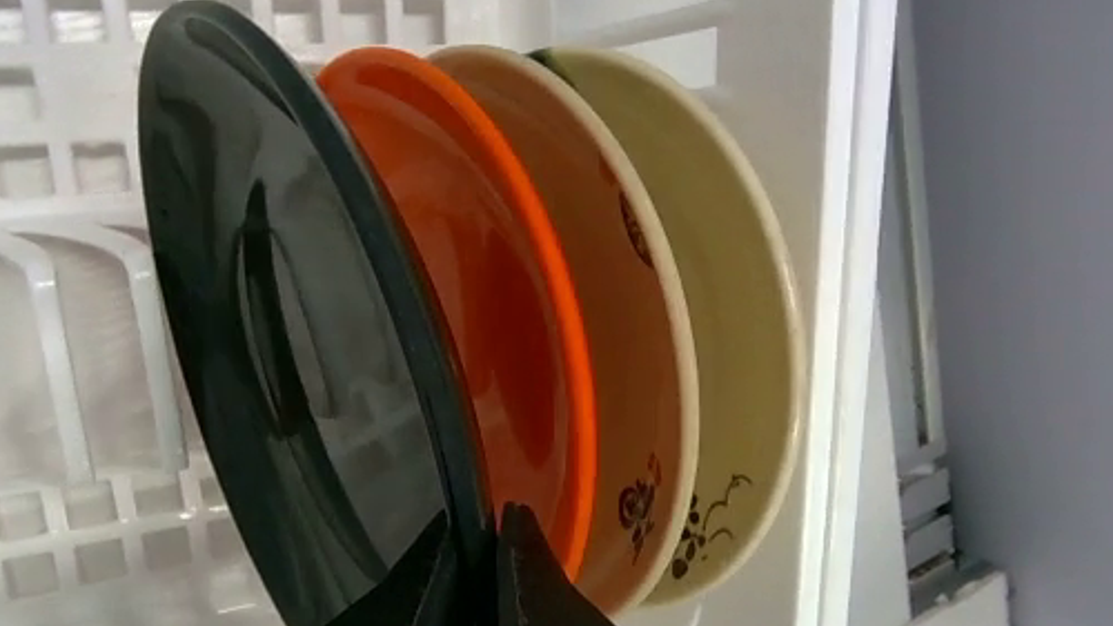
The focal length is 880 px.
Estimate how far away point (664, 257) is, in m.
0.176
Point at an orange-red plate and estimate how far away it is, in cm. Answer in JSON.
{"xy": [459, 188], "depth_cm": 19.0}
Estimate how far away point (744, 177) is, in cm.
18.6
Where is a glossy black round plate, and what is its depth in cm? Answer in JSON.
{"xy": [337, 422], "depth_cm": 18.4}
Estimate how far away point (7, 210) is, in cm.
24.7
